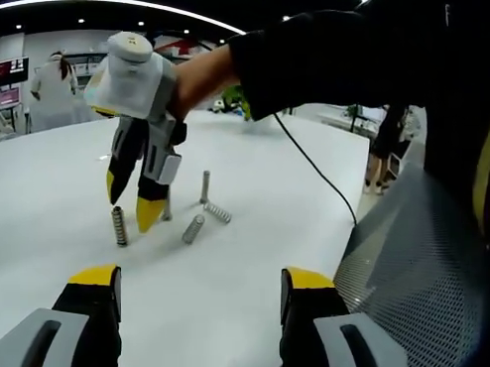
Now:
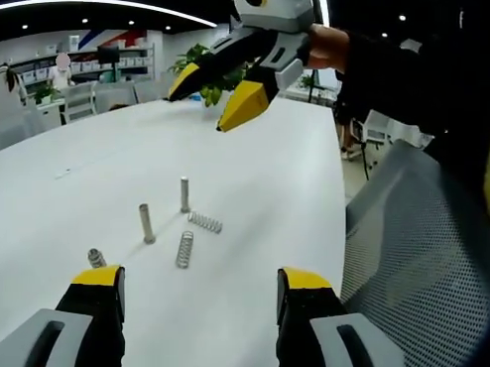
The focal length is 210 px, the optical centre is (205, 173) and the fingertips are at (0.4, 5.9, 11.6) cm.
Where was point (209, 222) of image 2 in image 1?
[221, 212]
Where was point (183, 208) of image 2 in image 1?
[202, 199]
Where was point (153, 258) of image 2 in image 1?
[165, 232]
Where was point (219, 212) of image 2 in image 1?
[233, 207]
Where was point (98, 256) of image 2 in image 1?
[121, 213]
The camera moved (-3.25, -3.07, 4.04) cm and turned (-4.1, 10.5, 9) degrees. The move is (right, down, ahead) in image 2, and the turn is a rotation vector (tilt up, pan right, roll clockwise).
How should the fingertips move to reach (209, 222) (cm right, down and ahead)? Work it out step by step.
In image 1: (221, 212)
Lens distortion: small
Without the rotation = (221, 212) rotated by (4.1, -10.5, -9) degrees = (187, 197)
Shift in y = 197 - 222 = -25 px
Pixels from centre = 197 - 173 = 24 px
Depth = (focal length * move down - pixels from centre * move ahead) / shift = (210 * (-3.07) - 24 * 4.04) / (-25) = (-644.7 - 96.96) / (-25) = -741.66 / (-25) = 29.7 cm
Right of the camera ~ 0.6 cm
Down from the camera ~ 7.1 cm
From the fingertips = (right, down, depth) - fingertips = (0.6, 7.1, 29.7) - (0.4, 5.9, 11.6) = (0.2, 1.2, 18.1) cm
Would closing now pinch that exact spot? no
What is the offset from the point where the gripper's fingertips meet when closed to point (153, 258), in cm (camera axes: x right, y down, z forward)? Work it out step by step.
In image 1: (165, 232)
Lens distortion: too large to triangulate
Depth by eye ~ 23.9 cm
Right of the camera ~ -6.5 cm
Down from the camera ~ 10.5 cm
From the fingertips = (right, down, depth) - fingertips = (-6.5, 10.5, 23.9) - (0.4, 5.9, 11.6) = (-6.9, 4.6, 12.3) cm
Would closing now pinch that exact spot? no
